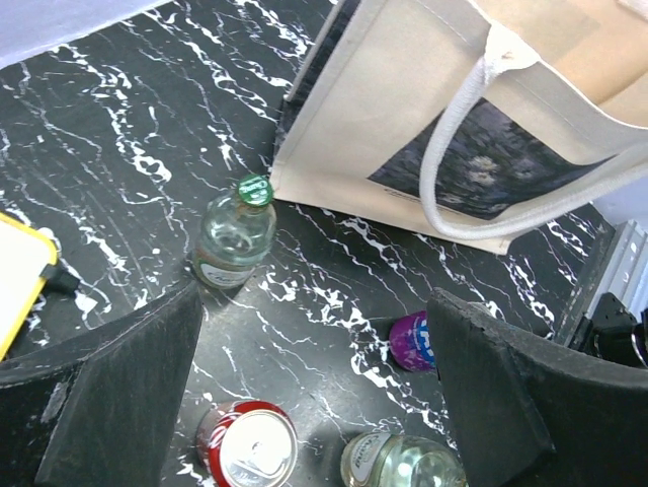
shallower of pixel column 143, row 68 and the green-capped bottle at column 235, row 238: The green-capped bottle at column 235, row 238.
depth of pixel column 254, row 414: 28 centimeters.
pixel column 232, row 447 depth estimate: 26 centimeters.
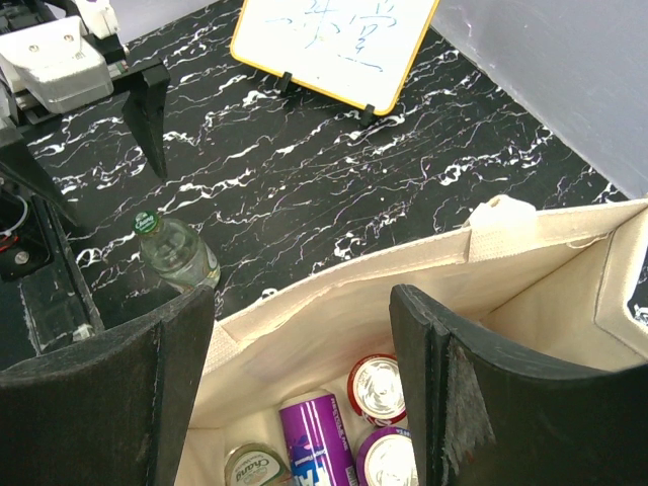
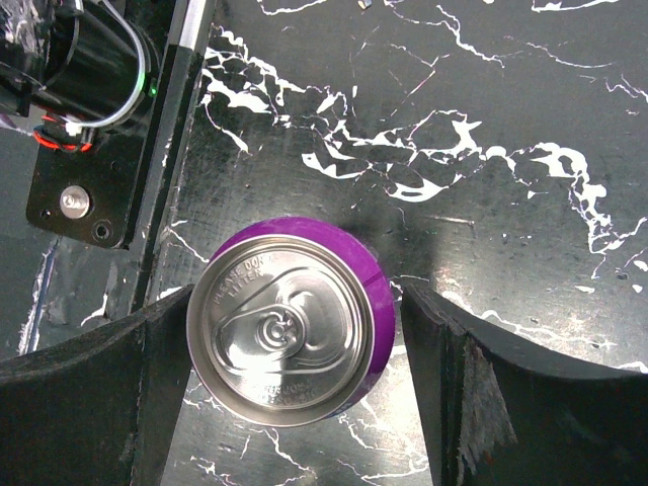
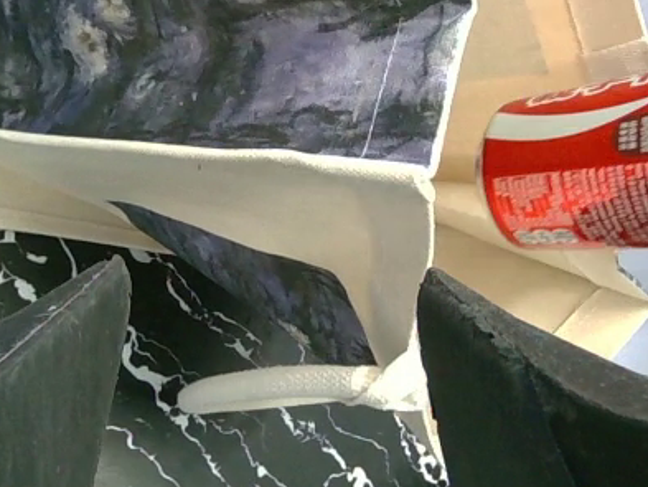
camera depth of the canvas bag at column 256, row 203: 24 centimeters.
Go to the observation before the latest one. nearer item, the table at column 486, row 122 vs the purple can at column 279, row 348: The purple can.
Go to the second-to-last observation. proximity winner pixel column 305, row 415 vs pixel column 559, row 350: Pixel column 305, row 415.
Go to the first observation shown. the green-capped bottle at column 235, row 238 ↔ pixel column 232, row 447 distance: 15 centimeters.
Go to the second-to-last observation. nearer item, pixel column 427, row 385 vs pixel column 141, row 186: Pixel column 427, row 385.
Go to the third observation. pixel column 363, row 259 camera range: 12 centimeters.
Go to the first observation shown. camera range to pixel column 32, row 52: 43 centimeters.
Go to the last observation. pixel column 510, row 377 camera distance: 9 centimeters.
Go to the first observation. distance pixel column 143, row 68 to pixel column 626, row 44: 52 centimeters.
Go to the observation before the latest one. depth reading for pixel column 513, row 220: 21 centimeters.
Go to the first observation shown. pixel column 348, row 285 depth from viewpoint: 47 centimeters.
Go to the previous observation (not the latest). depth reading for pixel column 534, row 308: 21 centimeters.
